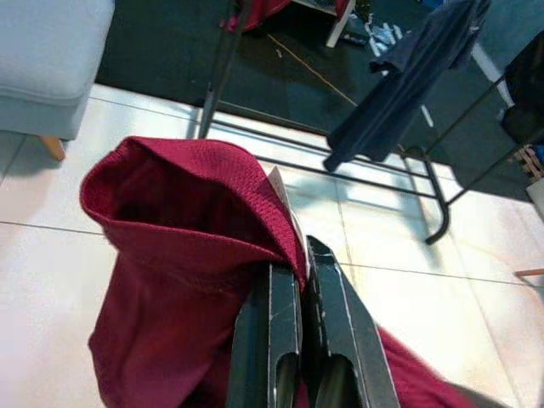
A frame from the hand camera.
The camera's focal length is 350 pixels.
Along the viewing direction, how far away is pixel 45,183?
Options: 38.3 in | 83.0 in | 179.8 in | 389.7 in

38.3 in

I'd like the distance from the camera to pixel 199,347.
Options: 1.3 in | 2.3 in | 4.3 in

4.3 in

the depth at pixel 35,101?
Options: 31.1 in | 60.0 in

31.1 in

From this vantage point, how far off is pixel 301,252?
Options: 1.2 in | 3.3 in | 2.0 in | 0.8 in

3.3 in

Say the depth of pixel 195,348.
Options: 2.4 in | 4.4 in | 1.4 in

4.4 in

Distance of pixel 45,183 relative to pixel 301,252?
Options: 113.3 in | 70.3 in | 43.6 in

43.6 in

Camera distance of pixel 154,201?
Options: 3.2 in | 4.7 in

4.7 in

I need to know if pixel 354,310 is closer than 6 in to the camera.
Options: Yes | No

Yes

